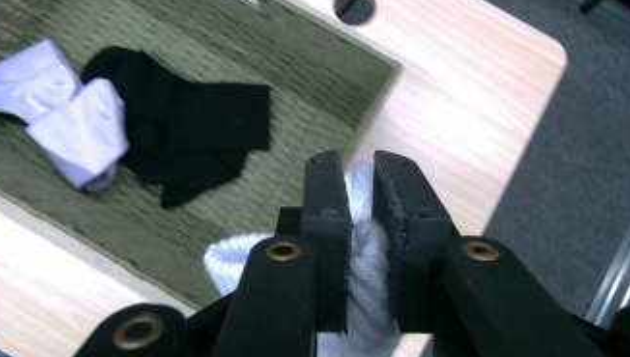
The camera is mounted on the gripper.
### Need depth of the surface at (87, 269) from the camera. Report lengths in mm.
~452 mm

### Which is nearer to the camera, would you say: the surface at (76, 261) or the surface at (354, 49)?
the surface at (354, 49)

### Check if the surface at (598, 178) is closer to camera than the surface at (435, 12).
no

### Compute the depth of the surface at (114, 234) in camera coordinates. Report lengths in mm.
~381 mm

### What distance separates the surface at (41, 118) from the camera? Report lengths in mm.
~422 mm

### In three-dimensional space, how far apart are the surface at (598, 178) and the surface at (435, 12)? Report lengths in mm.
~908 mm

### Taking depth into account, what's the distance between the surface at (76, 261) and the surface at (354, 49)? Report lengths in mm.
~363 mm

